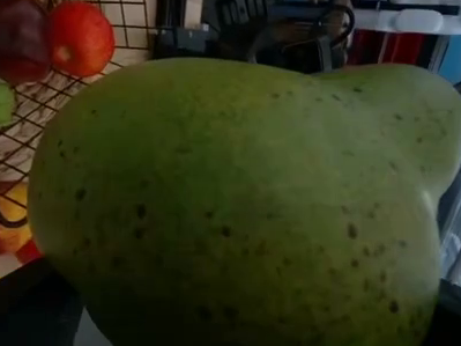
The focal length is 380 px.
Which direction, right or left, would a robot push the red apple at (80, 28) to get it to the green pear?
A) left
B) right
B
Quick question: up or down in the image to get the gripper away from the green pear?
A) down
B) up
A
As the frame is displayed, does the red apple sit down or up from the green pear?
A) down
B) up
B
Would a robot that picked up the green pear and carried it to the red apple need to move it farther from the camera or closer to the camera?
A) closer
B) farther
B
